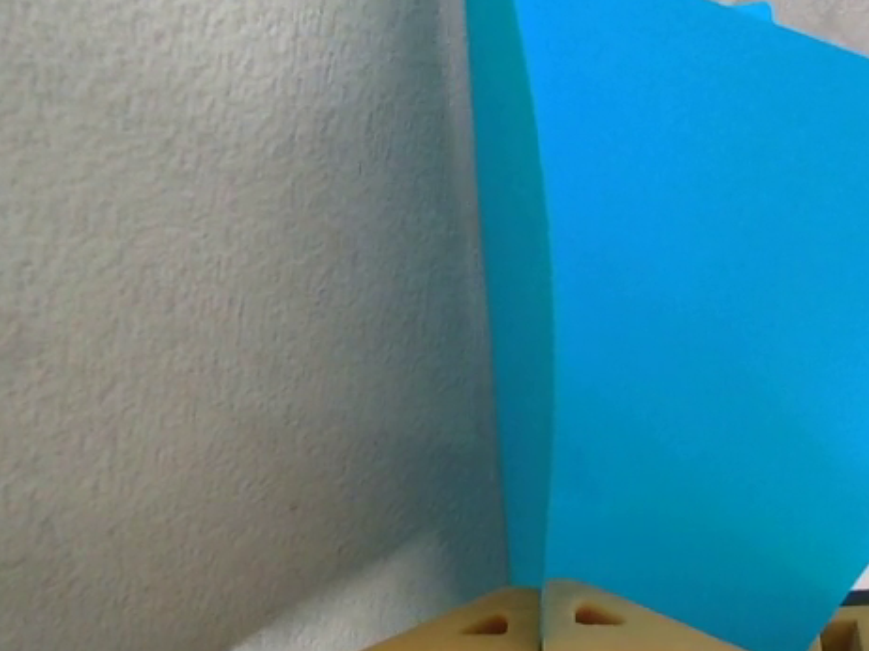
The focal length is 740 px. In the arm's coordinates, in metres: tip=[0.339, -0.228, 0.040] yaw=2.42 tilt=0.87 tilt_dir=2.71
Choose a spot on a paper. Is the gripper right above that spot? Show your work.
Paper: at (745, 315)
Going straight down, the gripper lands at: (417, 552)
Offset right in the picture ≈ 0.029 m
Offset up in the picture ≈ 0.036 m
Picture right, in the arm's axes = (cos(yaw), sin(yaw)) = (cos(2.42), sin(2.42)) = (-0.751, 0.661)
Picture up, in the arm's axes = (-sin(yaw), cos(yaw)) = (-0.661, -0.751)
Move = offset right × picture right + offset up × picture up = 0.029 × (-0.751, 0.661) + 0.036 × (-0.661, -0.751) = (-0.046, -0.008) m
New position = tip + move = (0.339, -0.228) + (-0.046, -0.008) = (0.293, -0.236) m
Distance to move = √((-0.046)² + (-0.008)²) = 0.047 m
Lined up (within 0.02 m)? 0.047 ≥ 0.02, so no
